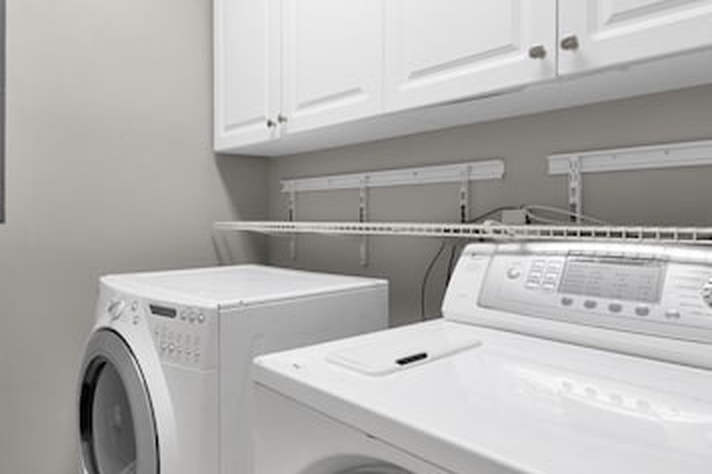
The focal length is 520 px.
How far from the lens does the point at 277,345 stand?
127 centimetres

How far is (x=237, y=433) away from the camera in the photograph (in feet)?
3.87

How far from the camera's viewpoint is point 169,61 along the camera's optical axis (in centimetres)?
200

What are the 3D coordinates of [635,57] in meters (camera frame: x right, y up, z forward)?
(0.50, 0.34, 1.07)

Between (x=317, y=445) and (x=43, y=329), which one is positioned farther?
(x=43, y=329)

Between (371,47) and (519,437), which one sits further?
(371,47)

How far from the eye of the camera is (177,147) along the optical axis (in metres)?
2.04

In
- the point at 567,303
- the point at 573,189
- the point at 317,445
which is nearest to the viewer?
the point at 317,445

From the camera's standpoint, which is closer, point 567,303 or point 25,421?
point 567,303

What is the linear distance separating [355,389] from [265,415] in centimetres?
18

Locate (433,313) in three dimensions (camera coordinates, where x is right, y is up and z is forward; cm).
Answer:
(23, -25, 179)

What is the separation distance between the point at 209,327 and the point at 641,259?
870 millimetres

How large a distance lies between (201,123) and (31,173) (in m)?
0.73

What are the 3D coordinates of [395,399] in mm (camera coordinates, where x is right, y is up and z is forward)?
(46, -223, 739)

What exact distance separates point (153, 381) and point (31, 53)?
1246 millimetres

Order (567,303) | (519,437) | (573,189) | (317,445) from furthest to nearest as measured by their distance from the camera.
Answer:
(573,189) → (567,303) → (317,445) → (519,437)

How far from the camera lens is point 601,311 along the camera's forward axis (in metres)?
1.07

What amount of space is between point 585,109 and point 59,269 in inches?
67.8

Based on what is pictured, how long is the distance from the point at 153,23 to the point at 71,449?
166cm

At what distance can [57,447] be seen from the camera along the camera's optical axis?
1.71m

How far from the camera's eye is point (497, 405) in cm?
75

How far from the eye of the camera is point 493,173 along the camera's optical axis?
1.65 m

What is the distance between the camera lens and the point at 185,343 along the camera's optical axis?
115cm
